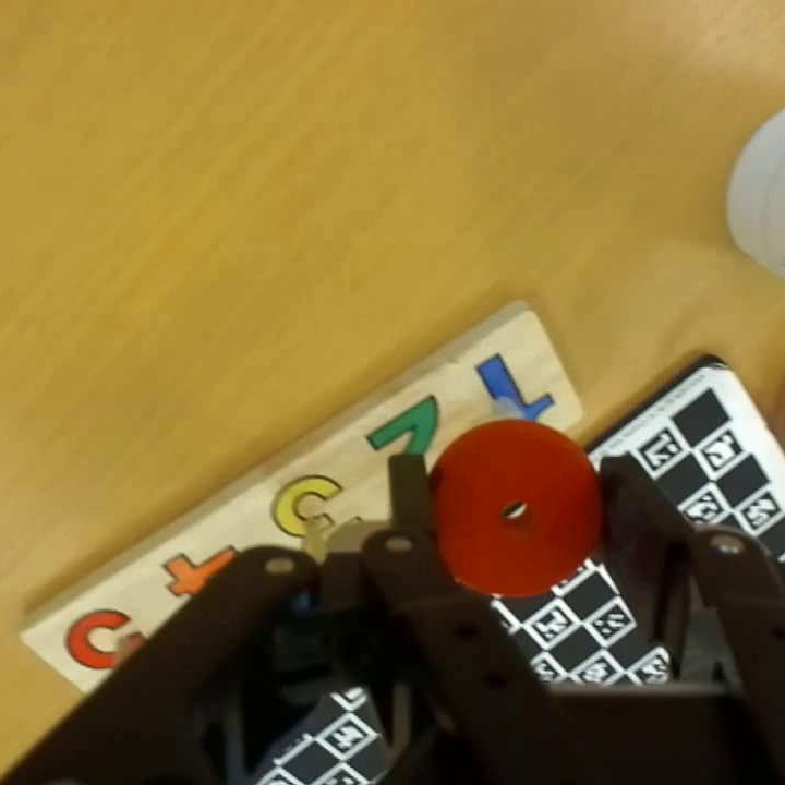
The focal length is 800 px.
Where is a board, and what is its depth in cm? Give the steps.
Pixel: (491, 374)
Endpoints: (61, 673), (556, 355)
Size in pixels = sqrt((556 - 61)**2 + (673 - 355)**2) = 588 px
True size ~ 21.5 cm
Distance = focal length * true size / size in pixels = 800 * 21.5 / 588 = 29.3 cm
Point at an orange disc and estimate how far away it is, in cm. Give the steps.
Pixel: (515, 483)
Endpoints: (506, 420), (530, 595)
Size in pixels = sqrt((530 - 506)**2 + (595 - 420)**2) = 177 px
True size ~ 3.7 cm
Distance = focal length * true size / size in pixels = 800 * 3.7 / 177 = 16.7 cm
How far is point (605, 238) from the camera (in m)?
0.28
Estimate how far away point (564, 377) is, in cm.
29.3
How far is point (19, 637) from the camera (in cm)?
28.6
